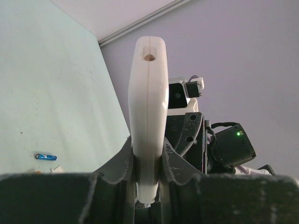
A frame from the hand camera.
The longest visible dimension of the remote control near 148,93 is 0.106 metres.
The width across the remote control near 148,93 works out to 0.018 metres.
